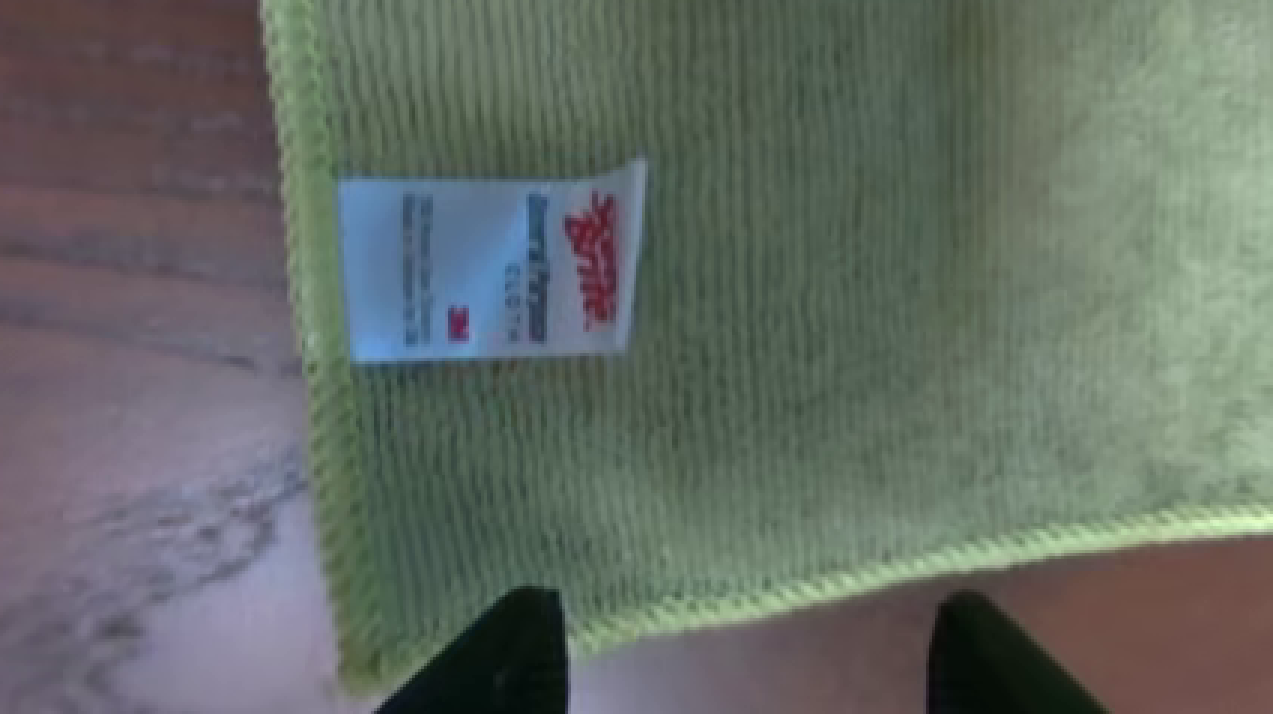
- If the small white tag is your reference, is the green cloth at (x=1134, y=70) up or down in this image?
= up
- Hey, can you tell me if the small white tag is narrower than 0.0096 meters? Write 1 for yes and 0 for no.
= 0
- Along the horizontal axis of the image, is the small white tag left or right of the green cloth at (x=1134, y=70)?
= left
